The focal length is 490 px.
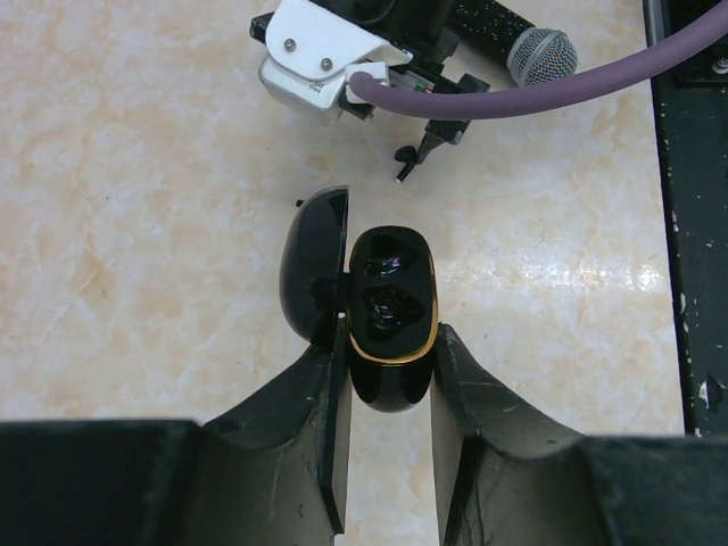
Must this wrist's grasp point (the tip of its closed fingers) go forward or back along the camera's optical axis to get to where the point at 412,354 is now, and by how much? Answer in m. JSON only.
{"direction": "back", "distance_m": 0.036}

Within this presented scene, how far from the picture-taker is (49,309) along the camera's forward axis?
1.337 feet

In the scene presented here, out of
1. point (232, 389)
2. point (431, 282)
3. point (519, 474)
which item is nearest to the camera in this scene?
point (519, 474)

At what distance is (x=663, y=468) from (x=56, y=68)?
1.961ft

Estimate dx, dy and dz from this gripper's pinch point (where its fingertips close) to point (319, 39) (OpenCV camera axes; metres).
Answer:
(-0.029, -0.129, 0.083)

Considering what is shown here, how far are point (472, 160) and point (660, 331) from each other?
0.192 metres

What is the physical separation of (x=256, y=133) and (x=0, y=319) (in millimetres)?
257

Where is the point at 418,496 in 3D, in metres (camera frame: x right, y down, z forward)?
(0.037, 0.150, 0.327)

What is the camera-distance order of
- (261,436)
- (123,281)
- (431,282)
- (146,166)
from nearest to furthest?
1. (261,436)
2. (431,282)
3. (123,281)
4. (146,166)

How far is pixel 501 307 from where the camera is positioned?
359 millimetres

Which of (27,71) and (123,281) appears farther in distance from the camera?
(27,71)

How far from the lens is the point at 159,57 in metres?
0.478

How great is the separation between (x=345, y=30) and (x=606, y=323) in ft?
0.867

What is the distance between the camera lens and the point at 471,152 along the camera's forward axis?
0.403 metres

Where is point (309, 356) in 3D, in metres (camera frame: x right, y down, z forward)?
(-0.012, 0.019, 0.113)

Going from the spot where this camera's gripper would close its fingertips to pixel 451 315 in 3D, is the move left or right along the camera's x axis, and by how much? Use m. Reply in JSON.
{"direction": "right", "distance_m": 0.057}

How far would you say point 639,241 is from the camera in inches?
14.20

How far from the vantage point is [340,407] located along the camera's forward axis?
105 mm

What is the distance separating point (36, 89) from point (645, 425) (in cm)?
60.0

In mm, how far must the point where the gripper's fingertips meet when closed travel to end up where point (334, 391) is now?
53

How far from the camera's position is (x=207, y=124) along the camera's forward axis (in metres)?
0.446

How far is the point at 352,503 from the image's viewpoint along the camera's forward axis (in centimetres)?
33.2

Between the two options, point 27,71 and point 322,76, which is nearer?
point 322,76

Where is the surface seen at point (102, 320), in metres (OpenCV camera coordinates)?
(-0.206, 0.037, 0.399)

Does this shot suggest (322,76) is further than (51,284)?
No

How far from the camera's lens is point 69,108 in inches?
18.58

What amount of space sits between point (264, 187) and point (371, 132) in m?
0.102
